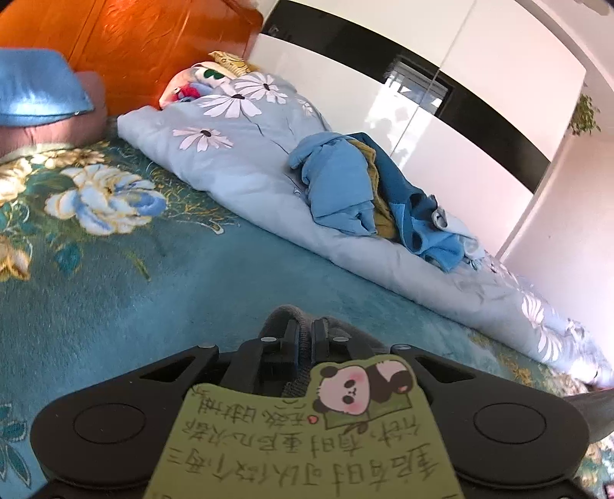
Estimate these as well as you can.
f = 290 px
Along the optical axis, the surface at (539,156) lies beyond the surface at (91,129) by 103 cm.
Out of the surface at (233,60) and the surface at (335,74), closest to the camera is the surface at (233,60).
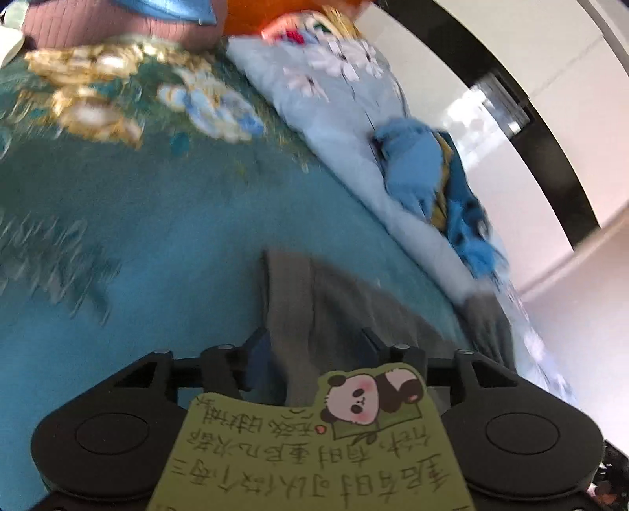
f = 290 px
Along the optical axis, the surface at (506,89) lies beyond the surface at (99,85) by 102 cm.
Out of the surface at (398,370) and the surface at (515,46), closest to the camera is the surface at (398,370).
